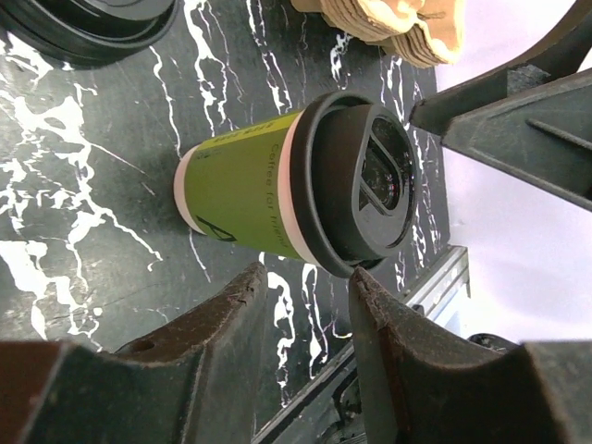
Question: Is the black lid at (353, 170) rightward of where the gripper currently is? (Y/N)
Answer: Y.

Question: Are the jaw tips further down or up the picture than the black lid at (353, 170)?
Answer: In the picture, the jaw tips appear further down.

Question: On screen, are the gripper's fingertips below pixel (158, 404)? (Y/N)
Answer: N.

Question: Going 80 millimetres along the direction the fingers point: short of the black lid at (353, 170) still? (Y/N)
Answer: N.

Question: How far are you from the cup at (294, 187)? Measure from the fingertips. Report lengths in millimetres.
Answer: 38 millimetres in a straight line.

